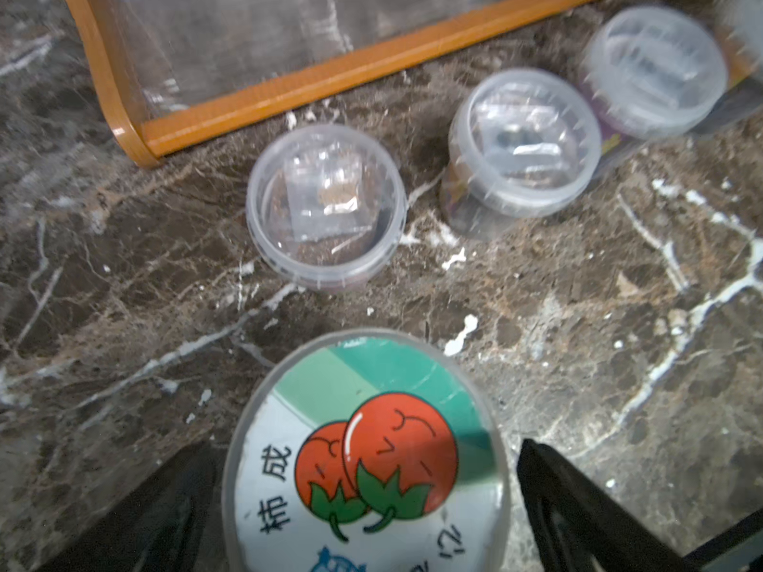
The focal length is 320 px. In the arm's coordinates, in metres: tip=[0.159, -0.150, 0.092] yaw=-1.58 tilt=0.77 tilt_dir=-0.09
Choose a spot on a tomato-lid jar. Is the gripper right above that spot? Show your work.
Tomato-lid jar: pixel (367, 480)
Spot straight below the gripper: (367, 457)
Gap right in the picture ~ -0.001 m
Gap up in the picture ~ -0.005 m
Picture right, in the arm's axes = (cos(yaw), sin(yaw)) = (cos(-1.58), sin(-1.58)) = (-0.009, -1.000)
Picture up, in the arm's axes = (-sin(yaw), cos(yaw)) = (1.000, -0.009)
Move = gap right * picture right + gap up * picture up = -0.001 * (-0.009, -1.000) + (-0.005) * (1.000, -0.009) = (-0.005, 0.001) m
New position = tip + move = (0.159, -0.150) + (-0.005, 0.001) = (0.154, -0.149) m
Length of the move = sqrt((-0.005)**2 + 0.001**2) = 0.005 m
Lined up (within 0.02 m)? 0.005 < 0.02, so yes
